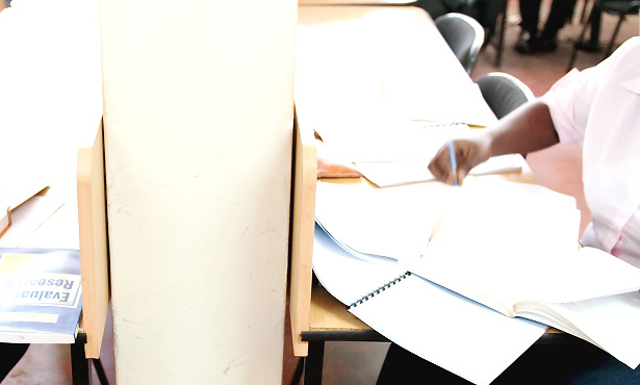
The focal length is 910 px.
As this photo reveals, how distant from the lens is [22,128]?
2041mm

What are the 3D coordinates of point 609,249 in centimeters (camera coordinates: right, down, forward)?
(54, 10, 176)

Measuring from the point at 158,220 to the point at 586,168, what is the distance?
2.87 feet

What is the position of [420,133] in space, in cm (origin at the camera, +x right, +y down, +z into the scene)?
(22, -13, 206)

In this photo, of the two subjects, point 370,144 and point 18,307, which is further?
point 370,144

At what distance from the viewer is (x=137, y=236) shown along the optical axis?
144 cm

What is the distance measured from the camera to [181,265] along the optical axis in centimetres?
147

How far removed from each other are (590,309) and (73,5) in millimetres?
2149

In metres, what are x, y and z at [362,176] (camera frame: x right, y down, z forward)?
(0.09, -0.03, 1.88)

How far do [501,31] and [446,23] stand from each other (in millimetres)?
2054

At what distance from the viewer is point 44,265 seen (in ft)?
4.84

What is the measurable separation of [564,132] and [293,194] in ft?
2.52

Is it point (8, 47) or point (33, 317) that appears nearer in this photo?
point (33, 317)

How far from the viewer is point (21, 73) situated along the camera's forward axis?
7.80 ft

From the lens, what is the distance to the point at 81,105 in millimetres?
2206

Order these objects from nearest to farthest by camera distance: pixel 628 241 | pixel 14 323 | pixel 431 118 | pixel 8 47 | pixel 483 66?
pixel 14 323
pixel 628 241
pixel 431 118
pixel 8 47
pixel 483 66

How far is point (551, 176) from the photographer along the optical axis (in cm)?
385

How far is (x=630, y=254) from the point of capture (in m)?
1.73

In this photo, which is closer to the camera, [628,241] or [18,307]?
[18,307]

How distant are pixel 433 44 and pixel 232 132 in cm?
152

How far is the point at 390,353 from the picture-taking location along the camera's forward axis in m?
1.75

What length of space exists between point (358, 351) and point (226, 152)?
1421 millimetres

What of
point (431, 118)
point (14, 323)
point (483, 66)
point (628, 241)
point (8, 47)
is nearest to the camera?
point (14, 323)
